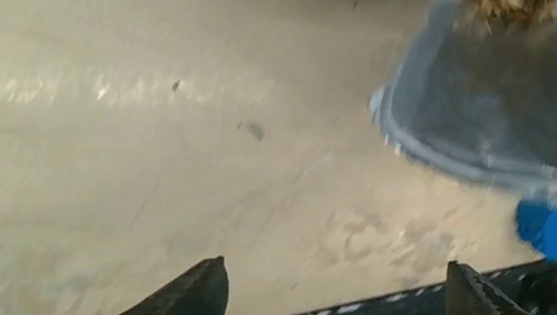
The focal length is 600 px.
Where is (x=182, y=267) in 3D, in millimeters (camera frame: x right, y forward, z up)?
(-54, 354, -63)

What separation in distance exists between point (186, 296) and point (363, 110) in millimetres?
259

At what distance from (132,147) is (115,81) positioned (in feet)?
0.117

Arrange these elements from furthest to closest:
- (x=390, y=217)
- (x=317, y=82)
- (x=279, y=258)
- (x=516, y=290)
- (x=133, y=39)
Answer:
(x=516, y=290) → (x=390, y=217) → (x=279, y=258) → (x=317, y=82) → (x=133, y=39)

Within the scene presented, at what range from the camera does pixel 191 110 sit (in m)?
0.313

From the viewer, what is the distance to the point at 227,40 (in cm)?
30.4

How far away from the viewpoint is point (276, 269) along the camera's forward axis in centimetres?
38.9

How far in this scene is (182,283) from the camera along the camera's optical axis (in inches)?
5.01

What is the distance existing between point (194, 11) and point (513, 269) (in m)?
0.385

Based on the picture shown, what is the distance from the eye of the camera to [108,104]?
29.3 centimetres

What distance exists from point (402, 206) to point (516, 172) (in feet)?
0.613

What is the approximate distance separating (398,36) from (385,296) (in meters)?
0.209

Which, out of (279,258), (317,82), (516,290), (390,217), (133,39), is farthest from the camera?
(516,290)

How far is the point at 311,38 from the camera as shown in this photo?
1.062ft

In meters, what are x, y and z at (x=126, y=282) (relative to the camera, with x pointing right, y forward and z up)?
(-0.082, 0.342, -0.069)

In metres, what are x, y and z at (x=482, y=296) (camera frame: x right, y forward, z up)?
(0.039, 0.110, -0.027)

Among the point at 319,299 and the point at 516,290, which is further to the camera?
the point at 516,290

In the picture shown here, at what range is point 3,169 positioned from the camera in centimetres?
28.6

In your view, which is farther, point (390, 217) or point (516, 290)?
point (516, 290)

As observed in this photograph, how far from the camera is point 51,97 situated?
281 millimetres

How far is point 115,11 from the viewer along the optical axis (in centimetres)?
27.6

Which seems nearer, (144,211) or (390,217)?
(144,211)

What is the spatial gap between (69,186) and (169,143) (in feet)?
0.167
